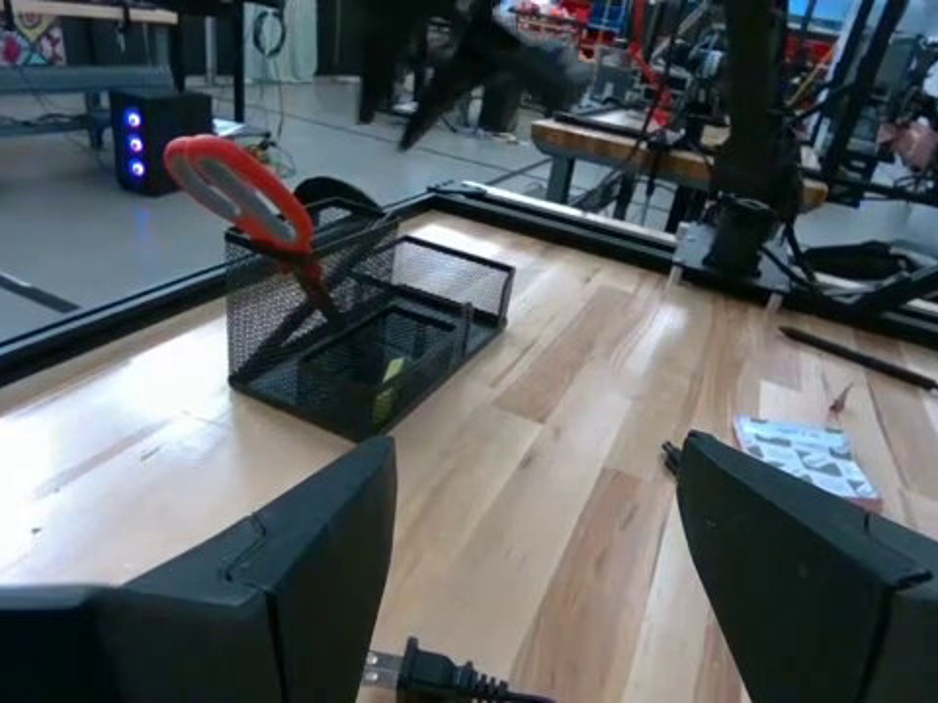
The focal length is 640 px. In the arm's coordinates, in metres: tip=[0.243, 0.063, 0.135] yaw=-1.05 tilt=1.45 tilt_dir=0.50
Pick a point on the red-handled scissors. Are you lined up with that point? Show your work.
Red-handled scissors: pixel (251, 200)
Going straight down, the gripper lands: below the image
Error right in the image: about -0.123 m
Error up in the image: about 0.212 m
Image right, in the arm's axes = (cos(yaw), sin(yaw)) = (cos(-1.05), sin(-1.05)) = (0.498, -0.867)
Image up, in the arm's axes = (-sin(yaw), cos(yaw)) = (0.867, 0.498)
Move = error right * image right + error up * image up = -0.123 * (0.498, -0.867) + 0.212 * (0.867, 0.498) = (0.123, 0.212) m
New position = tip + move = (0.243, 0.063) + (0.123, 0.212) = (0.366, 0.275) m
Length of the move = sqrt(0.123^2 + 0.212^2) = 0.245 m
Lined up (within 0.02 m)? 0.245 >= 0.02, so no
